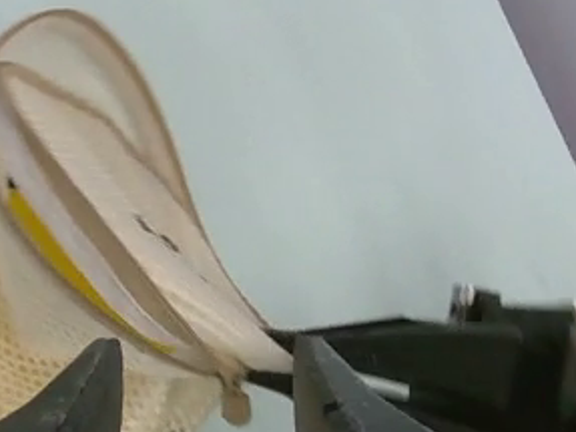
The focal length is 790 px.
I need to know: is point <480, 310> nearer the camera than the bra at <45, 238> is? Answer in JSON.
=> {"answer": false}
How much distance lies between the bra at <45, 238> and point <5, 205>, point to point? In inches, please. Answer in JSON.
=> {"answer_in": 0.6}
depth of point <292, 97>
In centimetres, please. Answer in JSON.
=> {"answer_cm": 48.9}
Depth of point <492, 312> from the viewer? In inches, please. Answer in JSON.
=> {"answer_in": 11.4}
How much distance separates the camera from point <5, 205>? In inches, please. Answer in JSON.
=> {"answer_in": 9.0}
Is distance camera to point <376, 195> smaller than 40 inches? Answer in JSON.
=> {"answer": true}
